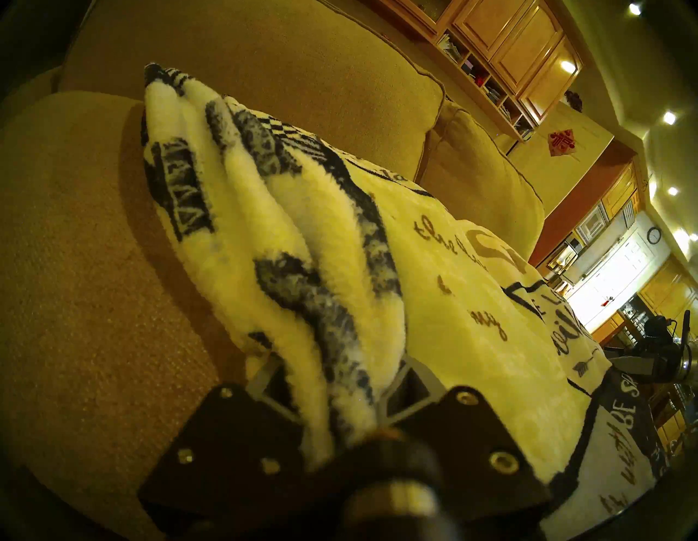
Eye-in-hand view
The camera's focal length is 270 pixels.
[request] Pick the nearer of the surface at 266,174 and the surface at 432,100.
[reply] the surface at 266,174
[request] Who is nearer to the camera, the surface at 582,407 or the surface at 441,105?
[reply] the surface at 582,407
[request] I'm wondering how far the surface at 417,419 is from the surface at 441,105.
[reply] 62 cm
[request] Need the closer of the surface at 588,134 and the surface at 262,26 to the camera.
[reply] the surface at 262,26
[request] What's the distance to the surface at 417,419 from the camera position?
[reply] 7 cm
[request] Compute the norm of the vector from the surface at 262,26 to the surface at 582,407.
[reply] 56 cm
